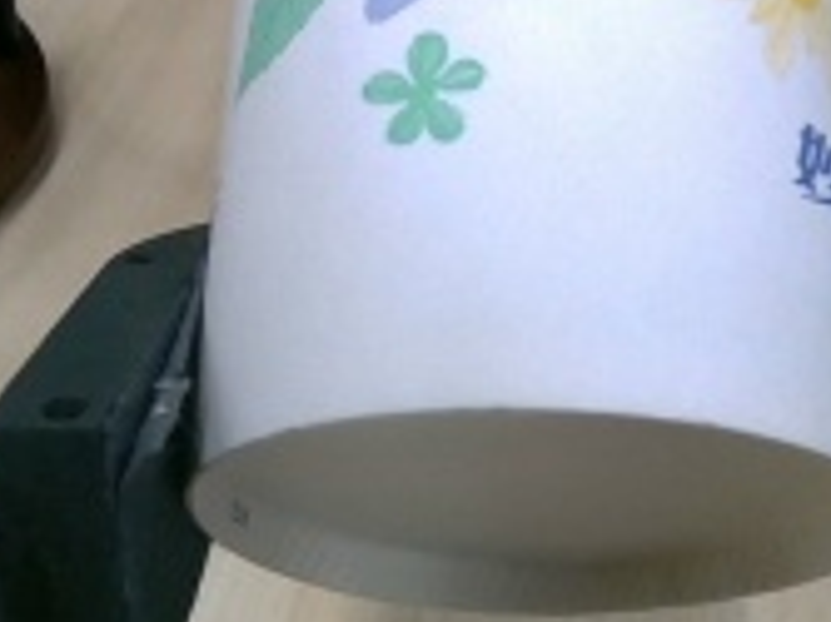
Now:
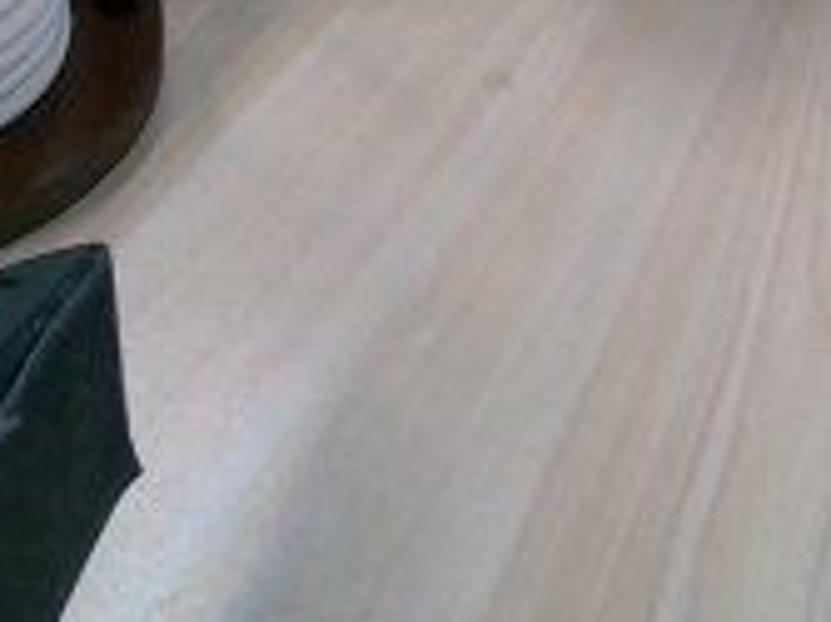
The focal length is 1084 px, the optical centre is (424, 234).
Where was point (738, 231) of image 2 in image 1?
hidden
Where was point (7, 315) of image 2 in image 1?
on the gripper
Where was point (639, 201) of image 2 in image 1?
hidden
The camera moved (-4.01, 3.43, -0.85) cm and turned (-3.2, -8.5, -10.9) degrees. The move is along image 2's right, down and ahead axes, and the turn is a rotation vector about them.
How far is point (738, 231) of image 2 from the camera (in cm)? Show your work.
In image 1: hidden, so can't triangulate
Depth ≈ 21.3 cm
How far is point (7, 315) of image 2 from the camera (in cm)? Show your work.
In image 1: it moves with the camera, so can't triangulate
Depth ≈ 8.5 cm
